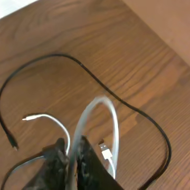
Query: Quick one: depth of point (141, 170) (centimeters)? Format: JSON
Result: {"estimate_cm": 31.3}
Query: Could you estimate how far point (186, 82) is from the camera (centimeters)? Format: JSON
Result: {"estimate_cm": 38.8}
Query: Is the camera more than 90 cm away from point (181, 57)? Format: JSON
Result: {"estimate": false}
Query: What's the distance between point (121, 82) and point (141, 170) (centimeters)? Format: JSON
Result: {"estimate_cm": 16.6}
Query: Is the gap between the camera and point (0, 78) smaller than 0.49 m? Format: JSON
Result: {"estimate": true}
